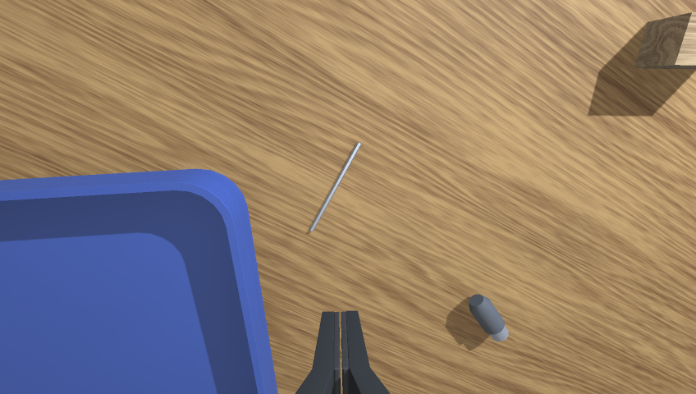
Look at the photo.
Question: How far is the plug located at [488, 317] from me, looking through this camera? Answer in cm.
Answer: ~24.1 centimetres

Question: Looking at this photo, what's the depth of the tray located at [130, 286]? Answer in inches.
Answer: ~9.1 inches

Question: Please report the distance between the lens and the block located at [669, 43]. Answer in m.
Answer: ~0.183 metres

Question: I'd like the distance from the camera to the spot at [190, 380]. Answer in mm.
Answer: ~264 millimetres

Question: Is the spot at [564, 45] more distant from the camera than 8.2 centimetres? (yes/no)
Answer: Yes

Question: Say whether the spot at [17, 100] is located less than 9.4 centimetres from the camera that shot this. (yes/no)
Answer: No

